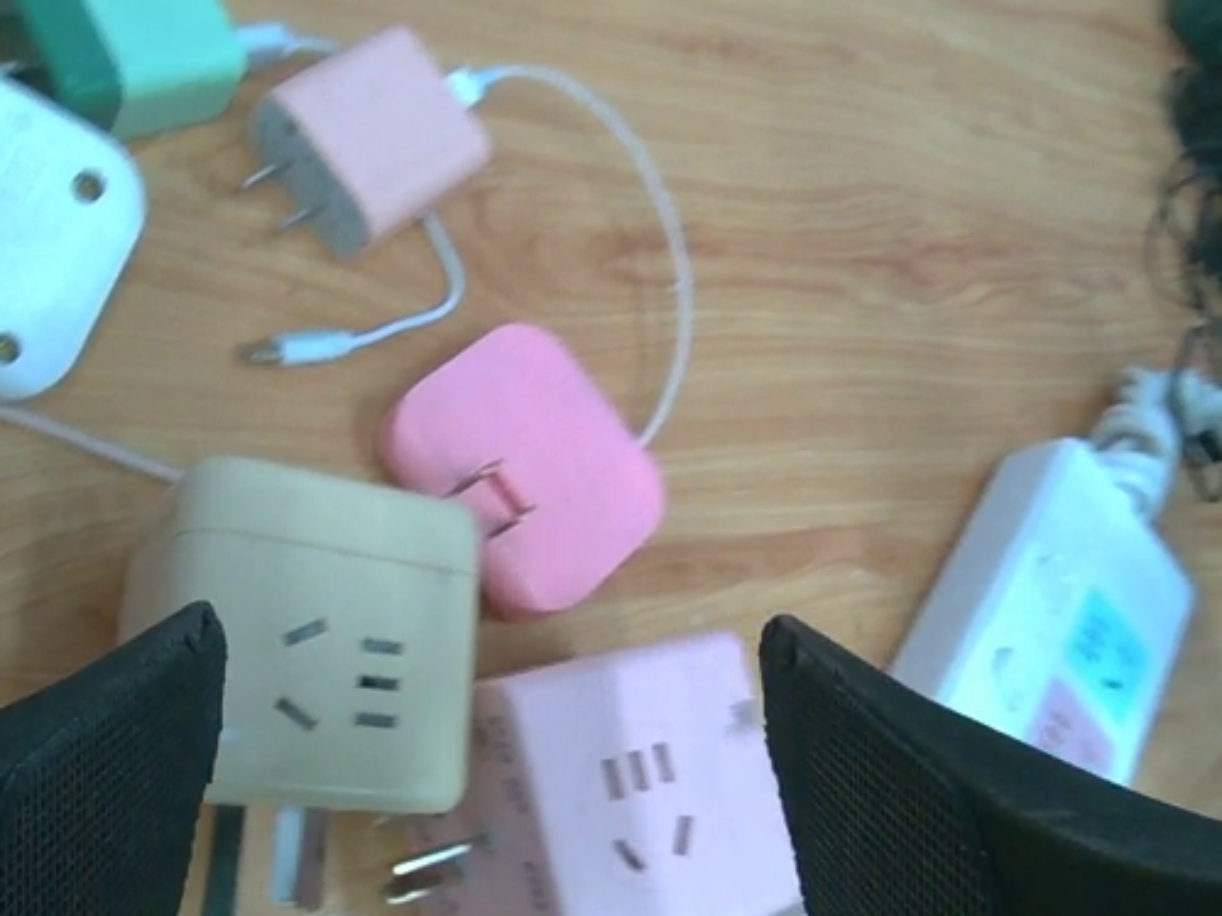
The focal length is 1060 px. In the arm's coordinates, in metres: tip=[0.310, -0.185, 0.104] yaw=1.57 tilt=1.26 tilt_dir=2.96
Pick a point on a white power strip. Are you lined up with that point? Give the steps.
White power strip: pixel (1042, 642)
Going straight down, the gripper lands at: (377, 673)
Offset right in the image ≈ 0.231 m
Offset up in the image ≈ 0.036 m
Image right, in the arm's axes = (cos(yaw), sin(yaw)) = (cos(1.57), sin(1.57)) = (0.001, 1.000)
Image up, in the arm's axes = (-sin(yaw), cos(yaw)) = (-1.000, 0.001)
Move = offset right * image right + offset up * image up = 0.231 * (0.001, 1.000) + 0.036 * (-1.000, 0.001) = (-0.036, 0.231) m
Goal = tip + move = (0.310, -0.185) + (-0.036, 0.231) = (0.274, 0.046) m
Distance to move = sqrt((-0.036)^2 + 0.231^2) = 0.234 m
Lined up (within 0.02 m)? 0.234 >= 0.02, so no
